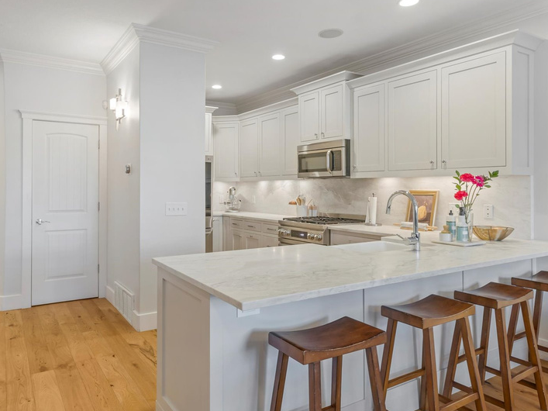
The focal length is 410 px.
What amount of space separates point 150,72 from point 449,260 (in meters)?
2.69

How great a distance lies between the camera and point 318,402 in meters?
1.62

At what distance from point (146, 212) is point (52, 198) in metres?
1.46

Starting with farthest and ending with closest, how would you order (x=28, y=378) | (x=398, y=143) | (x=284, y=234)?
(x=284, y=234), (x=398, y=143), (x=28, y=378)

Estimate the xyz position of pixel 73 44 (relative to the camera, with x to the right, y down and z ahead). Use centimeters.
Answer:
(-192, -154, 369)

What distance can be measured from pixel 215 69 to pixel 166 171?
5.47 feet

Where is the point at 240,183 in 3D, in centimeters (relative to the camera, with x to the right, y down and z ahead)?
(-57, -37, 677)

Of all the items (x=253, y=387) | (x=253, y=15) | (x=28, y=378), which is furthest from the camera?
(x=253, y=15)

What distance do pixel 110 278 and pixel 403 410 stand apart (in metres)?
3.19

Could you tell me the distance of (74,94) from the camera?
4.29 metres

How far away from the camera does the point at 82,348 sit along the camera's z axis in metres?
3.16

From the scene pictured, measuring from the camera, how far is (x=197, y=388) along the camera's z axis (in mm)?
1820

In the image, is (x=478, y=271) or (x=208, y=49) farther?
(x=208, y=49)

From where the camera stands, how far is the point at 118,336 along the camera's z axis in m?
3.41

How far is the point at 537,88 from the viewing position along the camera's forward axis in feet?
10.8

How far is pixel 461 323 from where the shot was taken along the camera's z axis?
216cm

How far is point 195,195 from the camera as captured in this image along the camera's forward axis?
3.80m

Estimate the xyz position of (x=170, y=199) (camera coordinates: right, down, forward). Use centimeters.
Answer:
(-93, -5, 364)

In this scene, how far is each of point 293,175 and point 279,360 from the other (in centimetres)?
367

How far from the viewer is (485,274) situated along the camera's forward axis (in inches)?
113

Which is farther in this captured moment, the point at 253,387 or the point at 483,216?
the point at 483,216

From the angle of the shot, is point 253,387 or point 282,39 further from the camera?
point 282,39

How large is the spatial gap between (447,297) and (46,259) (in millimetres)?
3775
